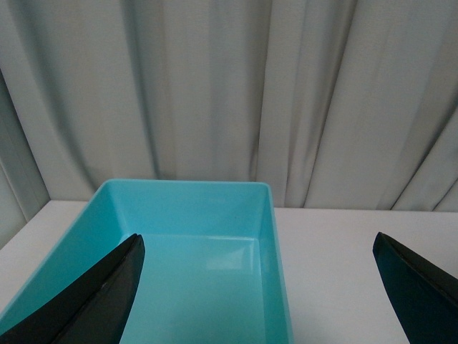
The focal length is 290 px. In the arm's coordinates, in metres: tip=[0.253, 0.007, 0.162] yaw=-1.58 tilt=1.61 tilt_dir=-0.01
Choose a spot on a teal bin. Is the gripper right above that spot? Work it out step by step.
Teal bin: pixel (185, 183)
Spot straight below the gripper: below the image
Offset right in the image: about -0.067 m
Offset up in the image: about 0.277 m
Image right, in the arm's axes = (cos(yaw), sin(yaw)) = (cos(-1.58), sin(-1.58)) = (-0.009, -1.000)
Image up, in the arm's axes = (-sin(yaw), cos(yaw)) = (1.000, -0.009)
Move = offset right * image right + offset up * image up = -0.067 * (-0.009, -1.000) + 0.277 * (1.000, -0.009) = (0.278, 0.065) m
Goal = tip + move = (0.253, 0.007) + (0.278, 0.065) = (0.531, 0.072) m
Distance to move = sqrt(0.278^2 + 0.065^2) = 0.285 m
Lined up (within 0.02 m)? 0.285 >= 0.02, so no
